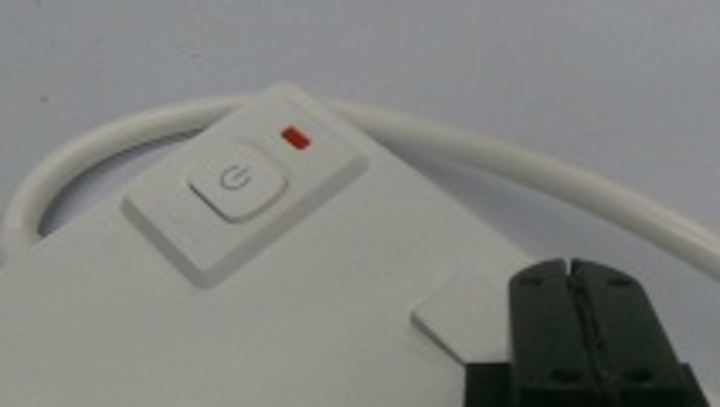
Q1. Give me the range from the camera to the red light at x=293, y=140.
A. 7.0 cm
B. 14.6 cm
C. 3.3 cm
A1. B

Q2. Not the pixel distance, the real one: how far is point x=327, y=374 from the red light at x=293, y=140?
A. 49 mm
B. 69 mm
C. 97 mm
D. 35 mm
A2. A

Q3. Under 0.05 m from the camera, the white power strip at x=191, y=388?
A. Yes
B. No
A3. B

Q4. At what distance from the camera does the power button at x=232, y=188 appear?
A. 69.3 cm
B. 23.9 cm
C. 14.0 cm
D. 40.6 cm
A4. C

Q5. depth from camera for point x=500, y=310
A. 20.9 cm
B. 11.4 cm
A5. B

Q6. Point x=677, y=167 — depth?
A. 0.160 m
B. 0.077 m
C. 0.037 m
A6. A

